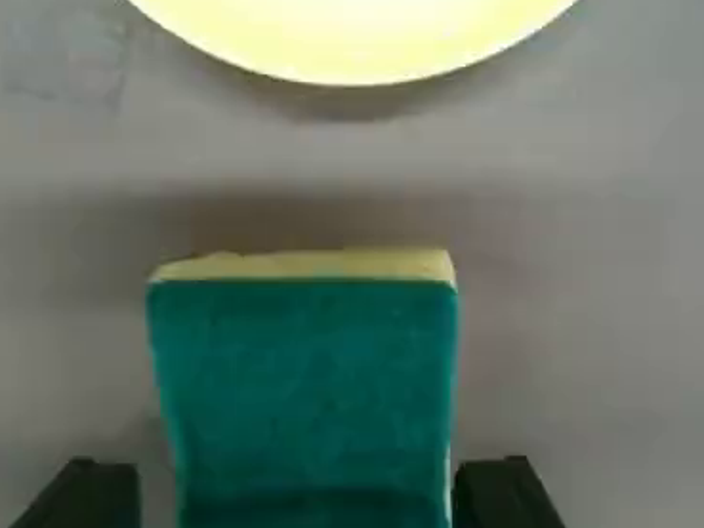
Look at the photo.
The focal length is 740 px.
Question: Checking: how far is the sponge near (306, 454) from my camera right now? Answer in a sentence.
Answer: The camera is separated from the sponge near (306, 454) by 0.167 metres.

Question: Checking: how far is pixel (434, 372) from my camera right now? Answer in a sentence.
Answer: The camera is separated from pixel (434, 372) by 0.161 metres.

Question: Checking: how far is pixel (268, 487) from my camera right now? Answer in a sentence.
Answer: The camera is separated from pixel (268, 487) by 0.169 metres.

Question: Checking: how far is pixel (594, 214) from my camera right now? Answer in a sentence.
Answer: The camera is separated from pixel (594, 214) by 0.184 metres.

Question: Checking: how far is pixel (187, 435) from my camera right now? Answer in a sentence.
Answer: The camera is separated from pixel (187, 435) by 0.165 metres.

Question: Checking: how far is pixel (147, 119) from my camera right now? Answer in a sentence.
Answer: The camera is separated from pixel (147, 119) by 0.179 metres.

